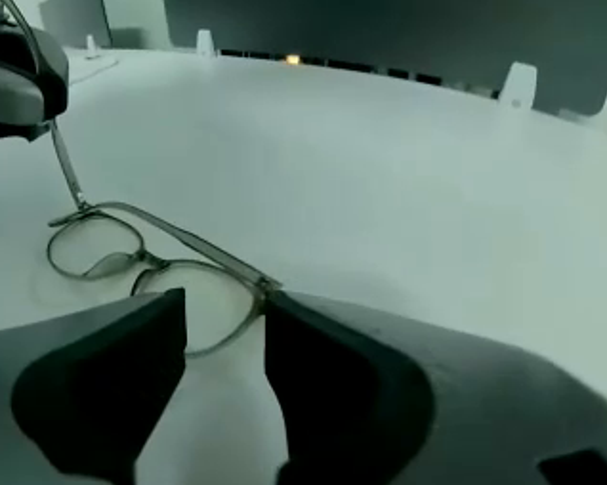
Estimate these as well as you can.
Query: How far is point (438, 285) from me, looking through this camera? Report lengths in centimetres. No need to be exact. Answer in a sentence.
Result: In this image, the depth of point (438, 285) is roughly 17 centimetres.
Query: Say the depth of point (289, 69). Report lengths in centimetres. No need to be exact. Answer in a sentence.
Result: From the lens, point (289, 69) is about 44 centimetres away.
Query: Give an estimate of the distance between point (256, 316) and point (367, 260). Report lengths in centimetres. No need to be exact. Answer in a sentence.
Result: In the real scene, point (256, 316) and point (367, 260) are separated by 7 centimetres, point to point.
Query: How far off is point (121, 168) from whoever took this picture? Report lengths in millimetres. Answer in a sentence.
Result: Looking through the camera, point (121, 168) is about 221 millimetres away.
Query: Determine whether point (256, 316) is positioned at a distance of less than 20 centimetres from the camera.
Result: Yes.
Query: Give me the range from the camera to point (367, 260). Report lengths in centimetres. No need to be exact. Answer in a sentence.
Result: The camera is separated from point (367, 260) by 18 centimetres.
